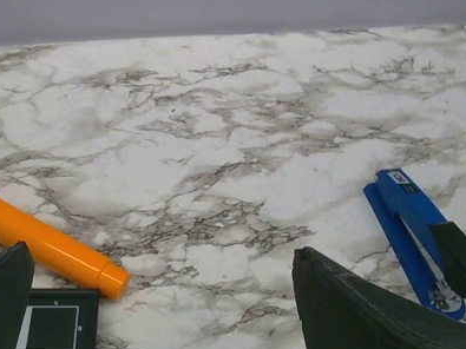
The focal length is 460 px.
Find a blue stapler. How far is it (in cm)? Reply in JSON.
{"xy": [448, 271], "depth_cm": 37.3}
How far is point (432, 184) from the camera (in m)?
0.492
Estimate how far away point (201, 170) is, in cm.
48.3
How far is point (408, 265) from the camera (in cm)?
42.2
